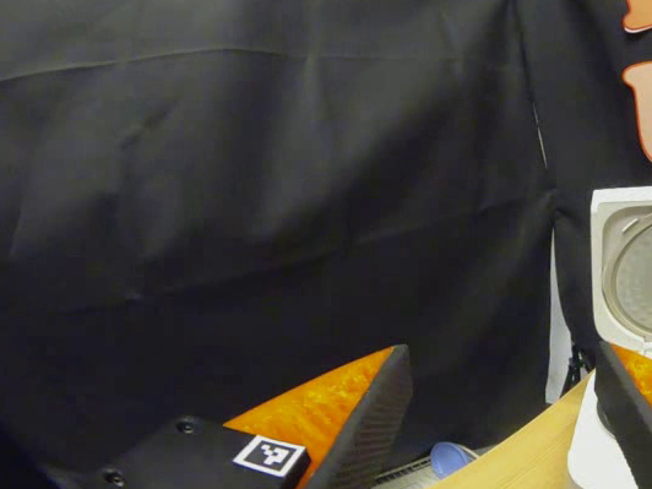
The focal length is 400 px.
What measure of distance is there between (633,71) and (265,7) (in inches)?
32.06

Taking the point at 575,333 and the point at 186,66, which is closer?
the point at 186,66

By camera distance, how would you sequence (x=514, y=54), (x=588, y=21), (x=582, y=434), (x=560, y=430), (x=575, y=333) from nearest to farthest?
(x=582, y=434) → (x=560, y=430) → (x=588, y=21) → (x=514, y=54) → (x=575, y=333)

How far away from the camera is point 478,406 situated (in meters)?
0.970

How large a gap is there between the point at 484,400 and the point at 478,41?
3.628 ft

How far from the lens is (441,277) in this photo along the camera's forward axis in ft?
2.723

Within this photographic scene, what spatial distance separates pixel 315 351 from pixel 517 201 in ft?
2.085

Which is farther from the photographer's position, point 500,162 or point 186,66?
point 500,162

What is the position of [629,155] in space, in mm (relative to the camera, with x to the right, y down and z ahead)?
(686, -230, 680)

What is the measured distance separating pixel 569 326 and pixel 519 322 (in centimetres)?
21.5

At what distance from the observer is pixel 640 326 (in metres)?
0.377

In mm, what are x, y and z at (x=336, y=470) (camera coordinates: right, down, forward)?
(-5, 62, 84)

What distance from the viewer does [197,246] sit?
620 millimetres

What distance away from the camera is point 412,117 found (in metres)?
0.724

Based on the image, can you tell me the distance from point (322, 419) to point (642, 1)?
40.37 inches

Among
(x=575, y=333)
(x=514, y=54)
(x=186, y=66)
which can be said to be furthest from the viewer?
(x=575, y=333)

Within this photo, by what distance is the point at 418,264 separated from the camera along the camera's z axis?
2.615ft

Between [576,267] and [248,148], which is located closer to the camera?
[248,148]

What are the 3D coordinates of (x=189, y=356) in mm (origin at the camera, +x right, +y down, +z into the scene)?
(-262, 220, 654)

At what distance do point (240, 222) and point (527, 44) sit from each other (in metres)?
0.918

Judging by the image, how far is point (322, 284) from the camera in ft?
2.365

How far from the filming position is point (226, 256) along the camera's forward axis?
0.641 m

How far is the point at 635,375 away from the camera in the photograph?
93 millimetres
